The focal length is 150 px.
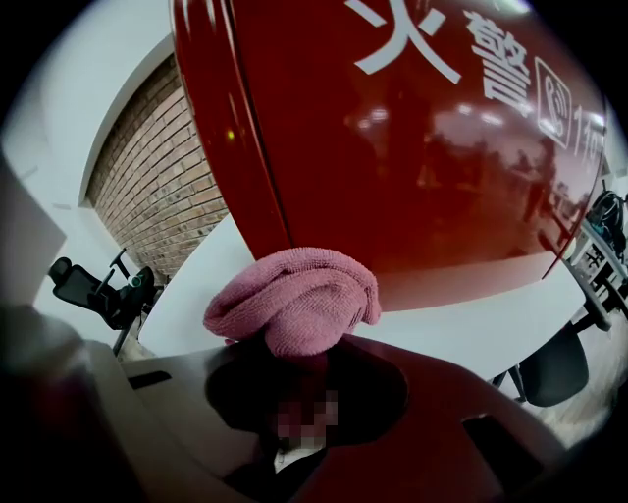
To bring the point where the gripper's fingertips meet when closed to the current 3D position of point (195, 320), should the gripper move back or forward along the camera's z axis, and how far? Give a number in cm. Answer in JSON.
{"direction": "forward", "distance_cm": 6.2}

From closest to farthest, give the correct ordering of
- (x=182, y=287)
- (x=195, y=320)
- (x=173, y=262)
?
(x=195, y=320)
(x=182, y=287)
(x=173, y=262)

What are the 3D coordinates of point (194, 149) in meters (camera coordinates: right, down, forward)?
(-0.480, -0.444, 0.434)

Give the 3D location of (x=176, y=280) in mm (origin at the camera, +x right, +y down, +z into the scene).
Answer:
(-262, 43, 226)

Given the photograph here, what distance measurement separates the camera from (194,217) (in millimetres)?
659

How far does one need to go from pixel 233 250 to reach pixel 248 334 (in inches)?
9.07

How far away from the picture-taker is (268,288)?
0.08m

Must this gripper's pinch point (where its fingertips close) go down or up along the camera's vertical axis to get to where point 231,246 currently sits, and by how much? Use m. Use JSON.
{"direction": "up", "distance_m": 0.077}

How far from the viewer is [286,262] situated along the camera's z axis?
0.09 metres

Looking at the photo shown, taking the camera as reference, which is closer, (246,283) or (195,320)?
(246,283)

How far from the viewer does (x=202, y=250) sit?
286mm

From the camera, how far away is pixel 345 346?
72mm

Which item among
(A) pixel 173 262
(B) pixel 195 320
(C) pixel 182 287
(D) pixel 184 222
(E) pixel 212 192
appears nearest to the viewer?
(B) pixel 195 320

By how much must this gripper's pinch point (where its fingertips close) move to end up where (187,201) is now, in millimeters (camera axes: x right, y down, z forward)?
(-621, -338, 491)

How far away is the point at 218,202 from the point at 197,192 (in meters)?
0.12

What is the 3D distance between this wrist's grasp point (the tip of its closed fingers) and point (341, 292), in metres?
0.05

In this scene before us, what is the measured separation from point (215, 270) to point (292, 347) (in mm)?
230

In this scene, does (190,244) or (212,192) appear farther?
(190,244)

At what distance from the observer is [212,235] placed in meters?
0.33

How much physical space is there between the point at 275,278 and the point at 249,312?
0.94 inches

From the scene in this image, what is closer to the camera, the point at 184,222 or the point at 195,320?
the point at 195,320

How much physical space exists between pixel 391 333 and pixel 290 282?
12.5 centimetres

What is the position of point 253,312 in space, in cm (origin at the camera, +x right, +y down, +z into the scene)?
(-3.2, 3.0, 7.5)

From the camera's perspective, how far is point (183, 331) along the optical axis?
156 mm

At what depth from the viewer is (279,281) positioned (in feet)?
0.26

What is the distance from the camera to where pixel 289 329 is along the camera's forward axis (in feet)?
0.23

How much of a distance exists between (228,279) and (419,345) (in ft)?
0.86
